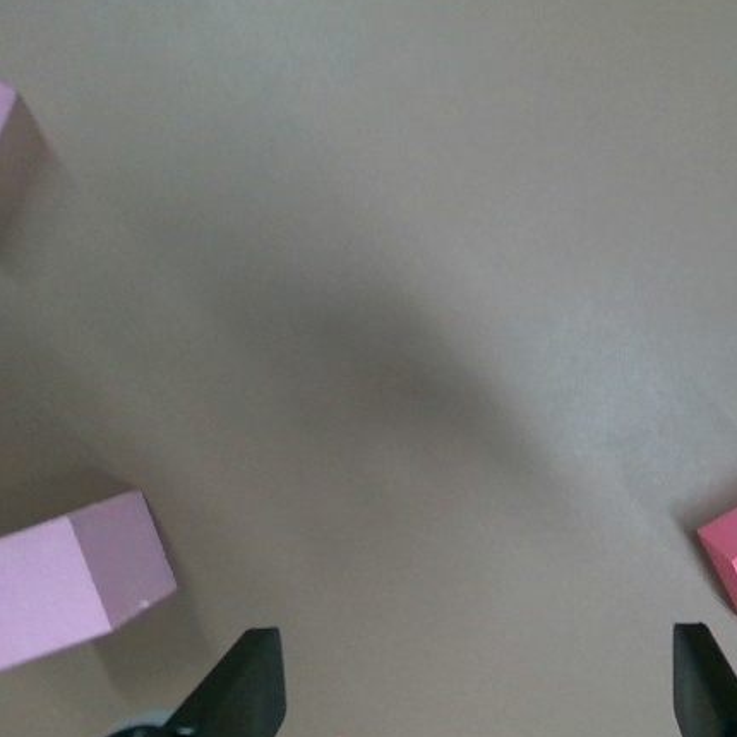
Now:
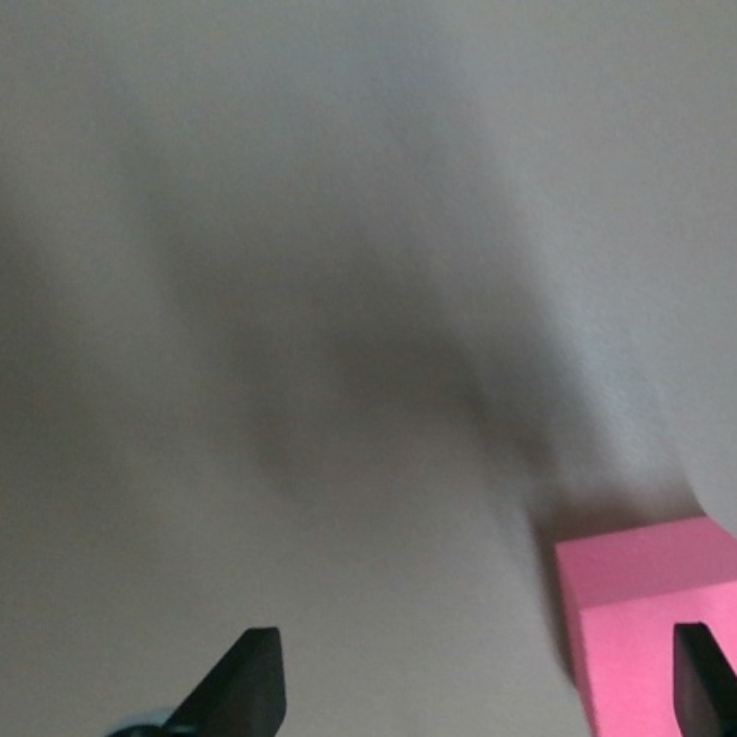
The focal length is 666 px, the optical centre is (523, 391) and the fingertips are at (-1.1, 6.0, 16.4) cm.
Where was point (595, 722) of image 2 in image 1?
out of view
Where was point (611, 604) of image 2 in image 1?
out of view
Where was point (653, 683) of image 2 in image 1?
out of view
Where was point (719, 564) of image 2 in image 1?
out of view
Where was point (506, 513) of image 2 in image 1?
[658, 521]
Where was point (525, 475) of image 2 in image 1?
[662, 493]
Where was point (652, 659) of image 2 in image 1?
out of view
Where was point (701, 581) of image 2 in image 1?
out of view
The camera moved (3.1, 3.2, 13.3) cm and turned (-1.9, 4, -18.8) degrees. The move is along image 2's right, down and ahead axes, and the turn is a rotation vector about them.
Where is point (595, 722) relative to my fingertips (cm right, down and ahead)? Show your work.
Same point in image 1: out of view, so can't triangulate
Depth ≈ 19.1 cm
Right of the camera = (x - centre x) × depth / focal length = (595 - 523) × 19.1 / 666 = 2.1 cm
Down from the camera = (y - centre y) × depth / focal length = (722 - 391) × 19.1 / 666 = 9.5 cm
Offset = (right, down, depth) - fingertips = (2.1, 9.5, 19.1) - (-1.1, 6.0, 16.4) = (3.2, 3.5, 2.7) cm
If I closed now, would that point be between the fingertips? no
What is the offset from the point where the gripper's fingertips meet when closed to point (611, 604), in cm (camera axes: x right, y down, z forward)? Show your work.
Same point in image 1: out of view, so can't triangulate
Depth ≈ 18.6 cm
Right of the camera = (x - centre x) × depth / focal length = (611 - 523) × 18.6 / 666 = 2.5 cm
Down from the camera = (y - centre y) × depth / focal length = (604 - 391) × 18.6 / 666 = 5.9 cm
Offset = (right, down, depth) - fingertips = (2.5, 5.9, 18.6) - (-1.1, 6.0, 16.4) = (3.6, -0.1, 2.2) cm
If I closed now, would that point be between the fingertips? no
